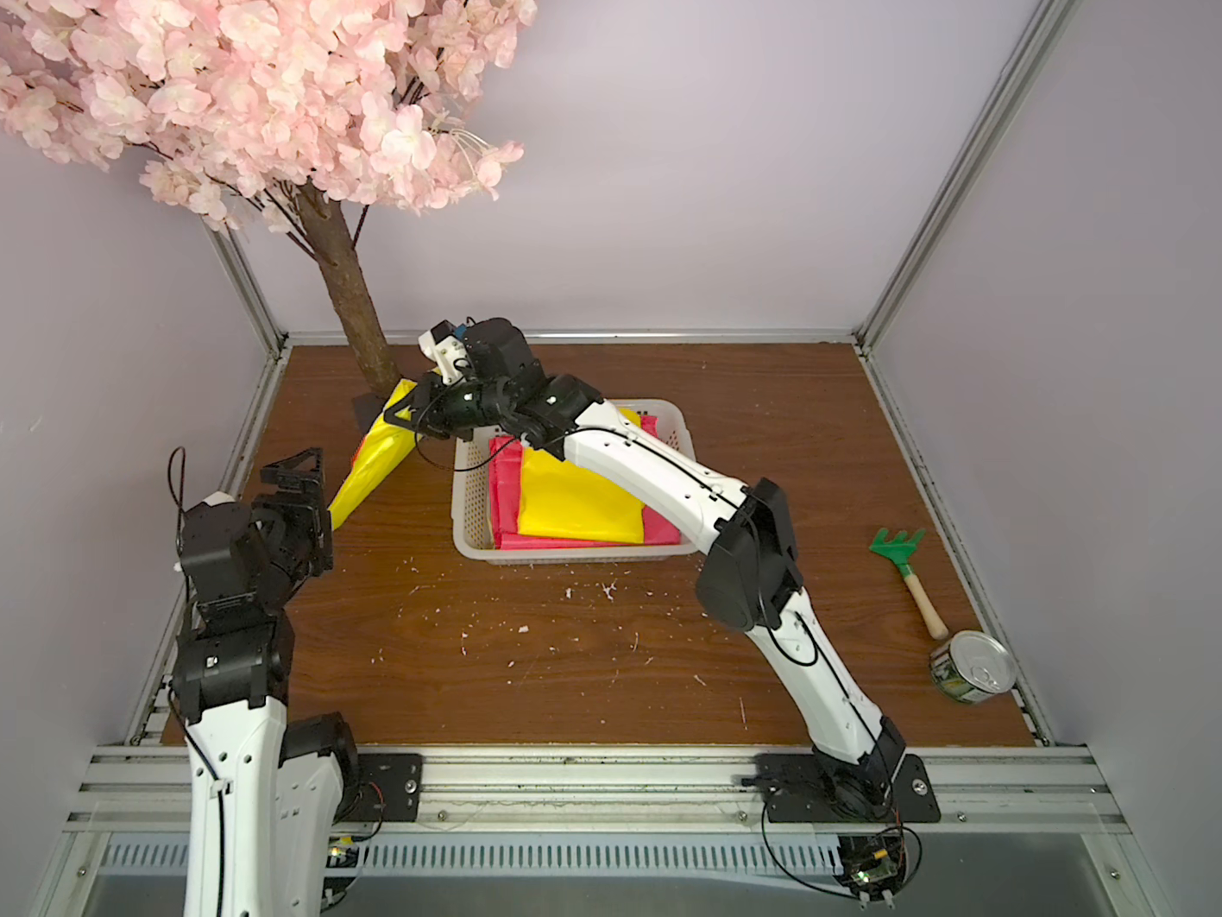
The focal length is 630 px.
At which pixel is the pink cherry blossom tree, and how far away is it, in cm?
(334, 68), 51.3 cm
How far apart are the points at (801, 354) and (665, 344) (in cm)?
26.6
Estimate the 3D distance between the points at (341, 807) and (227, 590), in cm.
35.4
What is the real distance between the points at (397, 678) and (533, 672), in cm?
18.5
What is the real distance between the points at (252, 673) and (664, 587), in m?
0.585
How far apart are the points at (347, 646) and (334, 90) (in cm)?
70.1
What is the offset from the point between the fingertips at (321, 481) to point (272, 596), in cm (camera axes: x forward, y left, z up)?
-16.3, -0.9, -8.4
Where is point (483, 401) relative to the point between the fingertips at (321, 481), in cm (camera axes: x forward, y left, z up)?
-2.1, -19.6, 9.5
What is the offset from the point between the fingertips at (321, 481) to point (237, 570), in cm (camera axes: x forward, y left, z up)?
-21.4, -0.2, -4.6
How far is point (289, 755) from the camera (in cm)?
65.0
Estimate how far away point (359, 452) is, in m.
0.800
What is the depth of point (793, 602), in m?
0.607
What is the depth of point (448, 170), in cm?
50.9
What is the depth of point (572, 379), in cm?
67.8
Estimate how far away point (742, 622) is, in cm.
58.3
